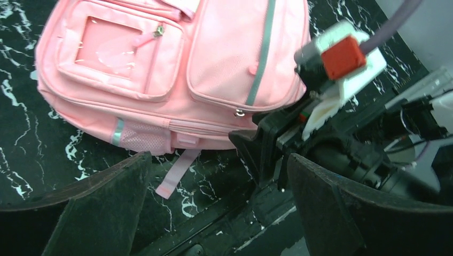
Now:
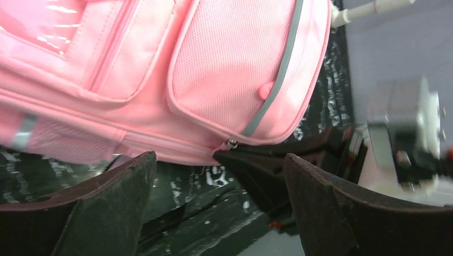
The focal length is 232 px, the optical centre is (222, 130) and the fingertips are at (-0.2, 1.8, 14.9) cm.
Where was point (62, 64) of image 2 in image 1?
[129, 82]
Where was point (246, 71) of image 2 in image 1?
[236, 59]
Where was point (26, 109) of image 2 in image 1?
[115, 113]
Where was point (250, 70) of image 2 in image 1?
[239, 57]
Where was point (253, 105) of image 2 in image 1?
[247, 81]
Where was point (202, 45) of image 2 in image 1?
[204, 51]
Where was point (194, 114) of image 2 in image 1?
[207, 96]
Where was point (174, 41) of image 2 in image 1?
[188, 55]
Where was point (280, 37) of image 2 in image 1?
[259, 29]
